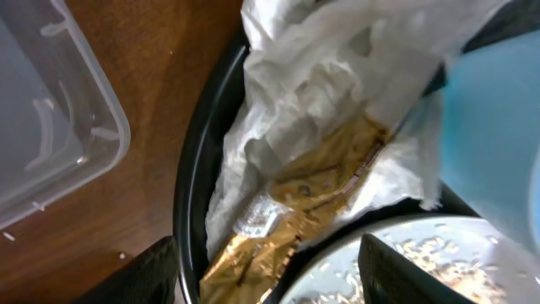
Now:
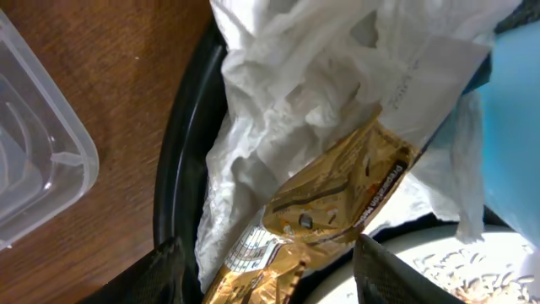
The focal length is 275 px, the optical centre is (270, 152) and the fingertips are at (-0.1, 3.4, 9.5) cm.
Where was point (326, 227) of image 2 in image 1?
[321, 193]
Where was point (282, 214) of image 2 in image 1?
[284, 185]
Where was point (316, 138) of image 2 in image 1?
[316, 127]
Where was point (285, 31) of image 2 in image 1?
[297, 39]
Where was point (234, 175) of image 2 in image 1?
[246, 154]
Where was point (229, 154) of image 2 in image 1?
[244, 134]
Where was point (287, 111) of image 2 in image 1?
[294, 102]
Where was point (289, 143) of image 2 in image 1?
[293, 132]
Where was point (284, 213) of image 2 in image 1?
[286, 184]
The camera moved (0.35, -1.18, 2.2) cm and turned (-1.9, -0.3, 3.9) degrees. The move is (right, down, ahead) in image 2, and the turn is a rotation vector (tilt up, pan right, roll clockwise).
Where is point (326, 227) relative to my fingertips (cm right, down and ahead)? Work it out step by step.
Same point in image 1: (321, 193)
Lens distortion: small
Without the rotation = (321, 193) rotated by (1.9, 0.3, -3.9) degrees = (325, 180)
Disparity in y = 180 − 227 = -47 px
Pixels from centre = 180 − 152 = 28 px
Depth = (focal length × move down − pixels from centre × move ahead) ÷ disparity = (275 × (-1.18) − 28 × 2.2) ÷ (-47) = (-324.5 − 61.6) ÷ (-47) = -386.1 ÷ (-47) = 8.2 cm
Right of the camera = (x − centre x) × depth ÷ focal length = (326 − 270) × 8.2 ÷ 275 = 1.7 cm
Down from the camera = (y − centre y) × depth ÷ focal length = (227 − 152) × 8.2 ÷ 275 = 2.2 cm
Offset = (right, down, depth) − fingertips = (1.7, 2.2, 8.2) − (-0.1, 3.4, 9.5) = (1.8, -1.2, -1.3) cm
If I closed now, would that point be between the fingertips? maybe
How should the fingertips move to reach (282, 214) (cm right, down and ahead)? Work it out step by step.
Same point in image 1: (284, 185)
Lens distortion: small
Without the rotation = (284, 185) rotated by (1.9, 0.3, -3.9) degrees = (287, 175)
Disparity in y = 175 − 214 = -39 px
Pixels from centre = 175 − 152 = 23 px
Depth = (focal length × move down − pixels from centre × move ahead) ÷ disparity = (275 × (-1.18) − 23 × 2.2) ÷ (-39) = (-324.5 − 50.6) ÷ (-39) = -375.1 ÷ (-39) = 9.6 cm
Right of the camera = (x − centre x) × depth ÷ focal length = (282 − 270) × 9.6 ÷ 275 = 0.4 cm
Down from the camera = (y − centre y) × depth ÷ focal length = (214 − 152) × 9.6 ÷ 275 = 2.2 cm
Offset = (right, down, depth) − fingertips = (0.4, 2.2, 9.6) − (-0.1, 3.4, 9.5) = (0.5, -1.2, 0.1) cm
If I closed now, would that point be between the fingertips? maybe
